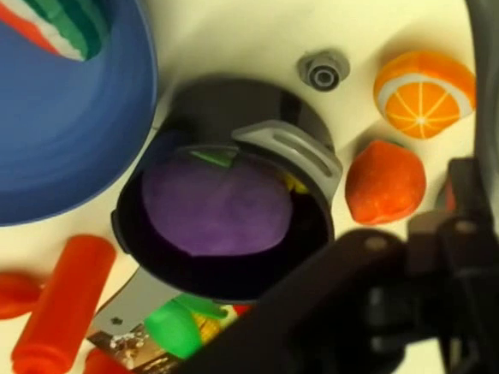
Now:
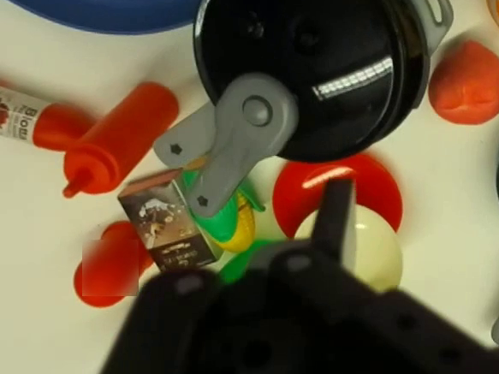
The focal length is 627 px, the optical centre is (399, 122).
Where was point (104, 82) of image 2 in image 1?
[36, 244]
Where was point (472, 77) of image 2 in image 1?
[382, 189]
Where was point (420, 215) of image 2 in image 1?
hidden
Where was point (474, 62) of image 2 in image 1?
[381, 172]
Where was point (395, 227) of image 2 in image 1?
hidden
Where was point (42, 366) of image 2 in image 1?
out of view
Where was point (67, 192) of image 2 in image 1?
out of view
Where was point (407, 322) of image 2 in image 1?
on the gripper
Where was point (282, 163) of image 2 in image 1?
hidden
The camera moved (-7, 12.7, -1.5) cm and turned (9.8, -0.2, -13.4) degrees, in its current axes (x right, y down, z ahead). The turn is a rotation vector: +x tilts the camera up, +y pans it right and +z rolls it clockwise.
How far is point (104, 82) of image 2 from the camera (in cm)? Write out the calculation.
In image 1: (36, 244)
Lens distortion: small
Without the rotation = (36, 244) rotated by (-9.8, 0.2, 13.4) degrees = (-6, 266)
Disparity in y = 266 − 82 = 184 px
Pixels from centre = 266 − 122 = 144 px
Depth = (focal length × move down − pixels from centre × move ahead) ÷ disparity = (627 × 12.7 − 144 × (-1.5)) ÷ 184 = (7962.9 − (-216)) ÷ 184 = 8178.9 ÷ 184 = 44.5 cm
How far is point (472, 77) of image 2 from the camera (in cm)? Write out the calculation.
In image 1: (382, 189)
Lens distortion: small
Without the rotation = (382, 189) rotated by (-9.8, 0.2, 13.4) degrees = (355, 294)
Disparity in y = 294 − 77 = 217 px
Pixels from centre = 294 − 122 = 172 px
Depth = (focal length × move down − pixels from centre × move ahead) ÷ disparity = (627 × 12.7 − 172 × (-1.5)) ÷ 217 = (7962.9 − (-258)) ÷ 217 = 8220.9 ÷ 217 = 37.9 cm
